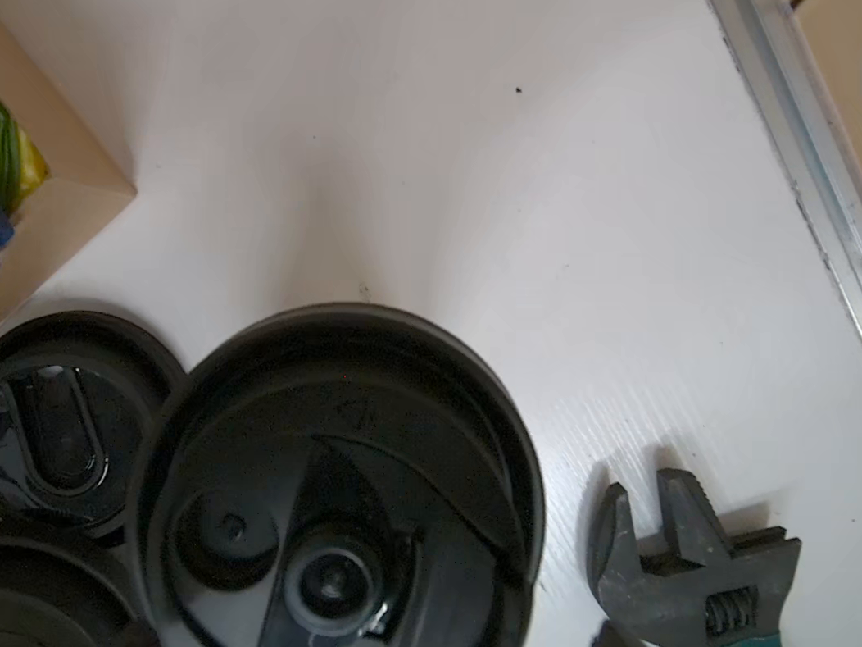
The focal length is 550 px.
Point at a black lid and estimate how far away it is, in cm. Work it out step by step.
Pixel: (339, 497)
Opposite edges: (132, 525), (542, 525)
Apparent span = 542 - 132 = 410 px
Real span: about 8.0 cm
Depth = focal length * real span / apparent span = 550 * 8.0 / 410 = 10.7 cm
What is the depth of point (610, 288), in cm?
22.3
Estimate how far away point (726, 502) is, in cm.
23.7
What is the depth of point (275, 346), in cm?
10.7
